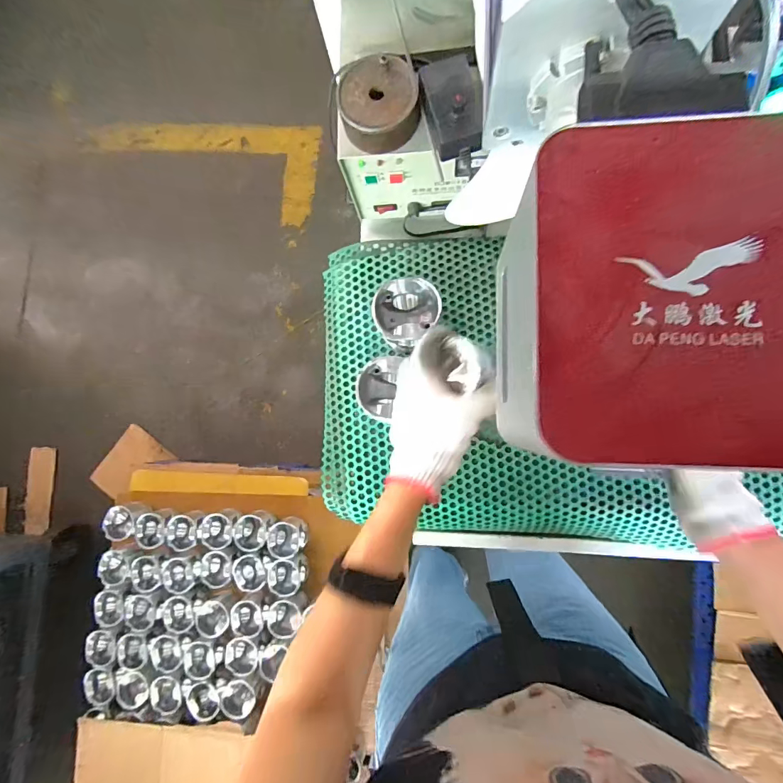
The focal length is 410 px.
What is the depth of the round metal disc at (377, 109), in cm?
41.4
